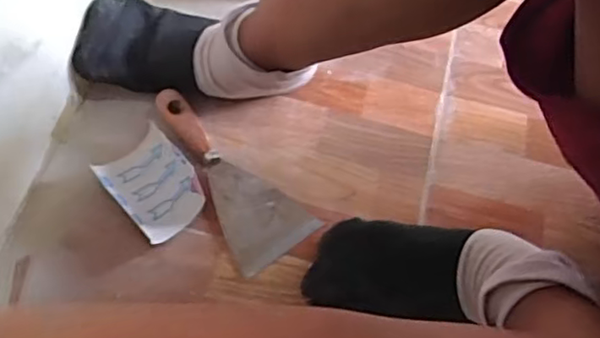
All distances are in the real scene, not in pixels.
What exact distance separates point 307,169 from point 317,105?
0.258 feet

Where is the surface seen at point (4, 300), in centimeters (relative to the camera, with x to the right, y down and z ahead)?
(-25.7, 11.4, 52.1)

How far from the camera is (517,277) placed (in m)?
0.429

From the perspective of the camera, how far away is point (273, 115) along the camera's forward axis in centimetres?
62.7

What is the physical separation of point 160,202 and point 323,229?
6.19 inches

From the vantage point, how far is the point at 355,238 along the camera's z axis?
0.525 metres

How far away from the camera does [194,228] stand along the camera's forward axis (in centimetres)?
56.0

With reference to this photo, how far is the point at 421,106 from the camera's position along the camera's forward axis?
65.0 centimetres

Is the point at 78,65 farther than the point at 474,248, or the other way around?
the point at 78,65

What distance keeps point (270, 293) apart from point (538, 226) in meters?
0.269

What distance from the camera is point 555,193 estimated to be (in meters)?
0.600

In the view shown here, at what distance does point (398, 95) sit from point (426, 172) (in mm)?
97

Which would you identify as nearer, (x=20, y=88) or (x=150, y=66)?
(x=20, y=88)

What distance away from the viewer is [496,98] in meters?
0.659

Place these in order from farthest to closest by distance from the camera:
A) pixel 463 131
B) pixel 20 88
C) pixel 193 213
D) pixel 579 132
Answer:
pixel 463 131
pixel 193 213
pixel 20 88
pixel 579 132

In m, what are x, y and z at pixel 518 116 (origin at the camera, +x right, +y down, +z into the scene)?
(0.236, -0.057, 0.647)

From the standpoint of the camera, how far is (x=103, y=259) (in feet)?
1.777

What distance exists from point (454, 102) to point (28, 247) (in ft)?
1.478

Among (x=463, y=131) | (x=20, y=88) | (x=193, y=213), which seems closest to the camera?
(x=20, y=88)

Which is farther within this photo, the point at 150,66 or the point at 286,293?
the point at 150,66

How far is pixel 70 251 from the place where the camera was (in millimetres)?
541

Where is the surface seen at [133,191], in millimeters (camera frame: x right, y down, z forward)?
(-160, 21, 573)

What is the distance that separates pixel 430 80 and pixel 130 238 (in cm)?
36.0
